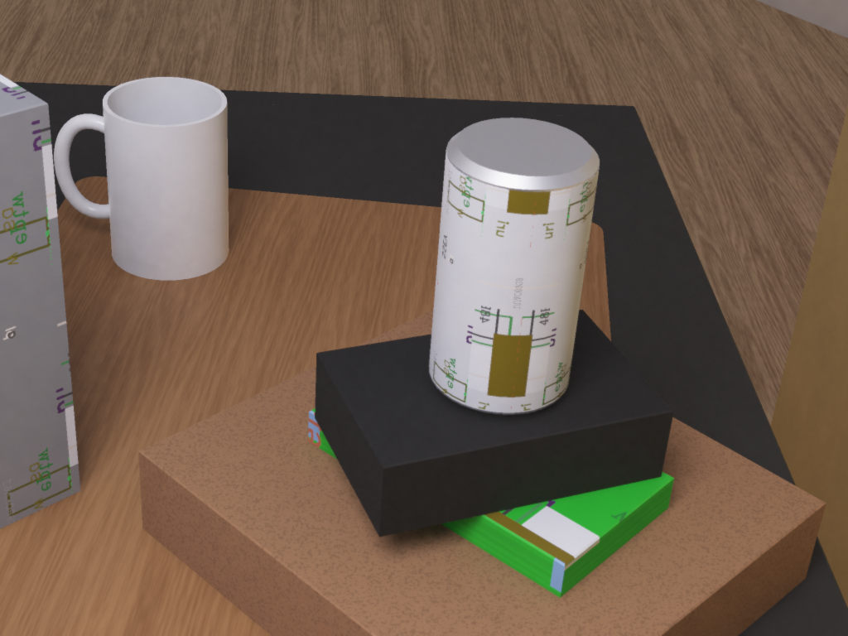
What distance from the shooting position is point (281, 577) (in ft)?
2.130

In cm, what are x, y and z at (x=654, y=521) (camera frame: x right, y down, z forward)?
(11.1, 9.8, 68.6)

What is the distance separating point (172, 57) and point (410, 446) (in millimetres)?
2368

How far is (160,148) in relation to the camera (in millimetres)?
894

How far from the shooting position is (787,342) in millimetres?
2097

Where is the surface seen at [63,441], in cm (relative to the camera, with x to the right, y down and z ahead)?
(-18.6, 6.4, 73.3)

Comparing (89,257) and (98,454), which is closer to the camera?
(98,454)

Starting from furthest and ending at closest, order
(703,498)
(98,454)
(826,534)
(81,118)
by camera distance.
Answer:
1. (826,534)
2. (81,118)
3. (98,454)
4. (703,498)

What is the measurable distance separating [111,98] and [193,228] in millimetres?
100

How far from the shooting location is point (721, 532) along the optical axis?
68.2 centimetres

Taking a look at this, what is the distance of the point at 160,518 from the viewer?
717 mm

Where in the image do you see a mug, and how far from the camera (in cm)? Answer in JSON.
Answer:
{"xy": [159, 175], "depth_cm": 90.5}

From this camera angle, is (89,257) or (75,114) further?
(75,114)

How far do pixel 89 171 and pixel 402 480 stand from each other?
1.791 feet

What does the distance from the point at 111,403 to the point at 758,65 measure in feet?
8.058

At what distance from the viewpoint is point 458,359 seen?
636 millimetres

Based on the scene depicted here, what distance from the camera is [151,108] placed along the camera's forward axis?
3.145ft

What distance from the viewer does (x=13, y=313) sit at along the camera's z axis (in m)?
0.675
